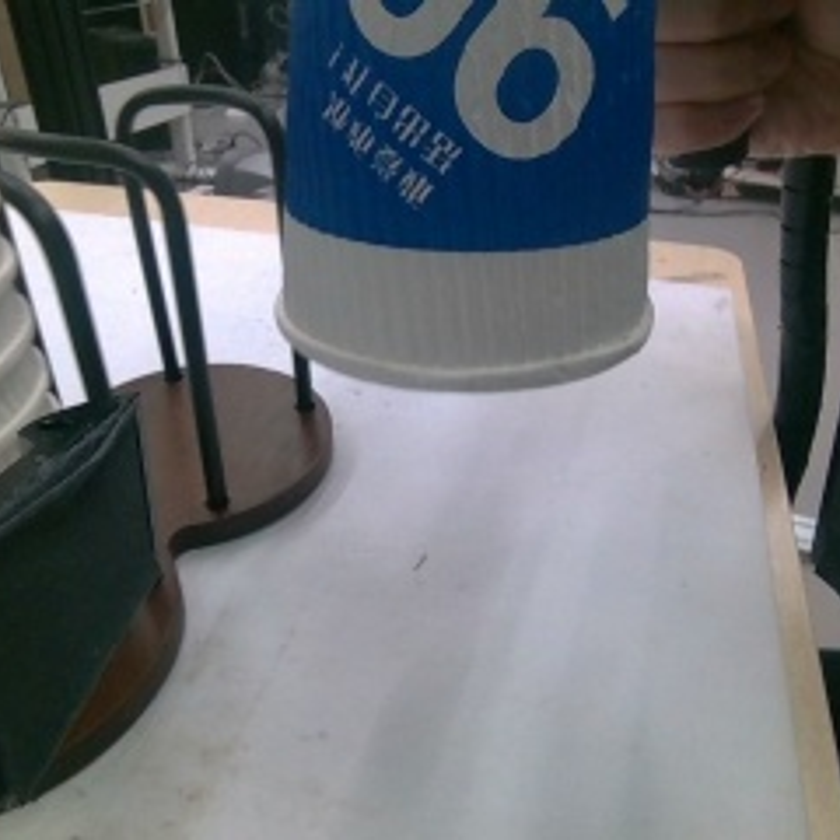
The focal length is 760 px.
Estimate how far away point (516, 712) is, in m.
0.21
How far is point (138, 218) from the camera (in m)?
0.29
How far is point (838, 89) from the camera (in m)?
0.22
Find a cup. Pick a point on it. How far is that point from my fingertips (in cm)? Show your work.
Where the fingertips would meet: pixel (481, 469), depth: about 11.4 cm
Cup: pixel (470, 173), depth: about 11.6 cm
Forward = object depth - fingertip depth = 11.6 - 11.4 = 0.2 cm
Right of the fingertips: about -0.1 cm
Down from the fingertips: about -4.5 cm
Distance = sqrt(forward^2 + right^2 + down^2) = sqrt(0.2^2 + (-0.1)^2 + (-4.5)^2) = 4.5 cm
